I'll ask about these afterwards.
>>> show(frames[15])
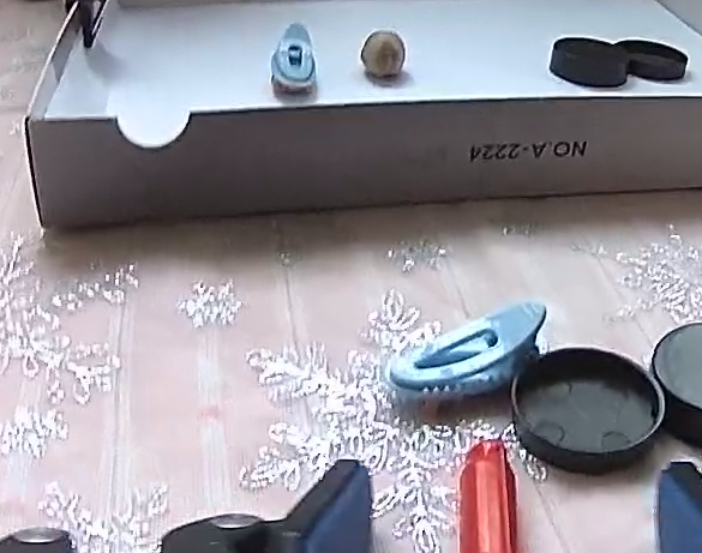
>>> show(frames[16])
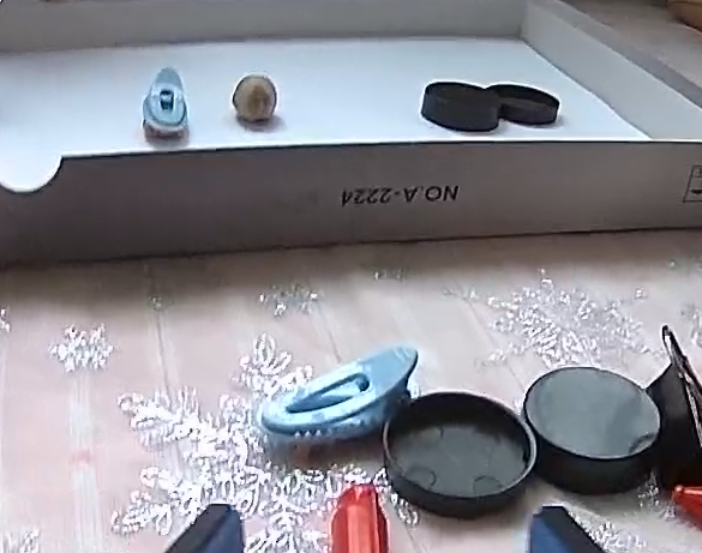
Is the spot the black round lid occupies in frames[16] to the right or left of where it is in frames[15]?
left
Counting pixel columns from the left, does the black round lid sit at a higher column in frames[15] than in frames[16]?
yes
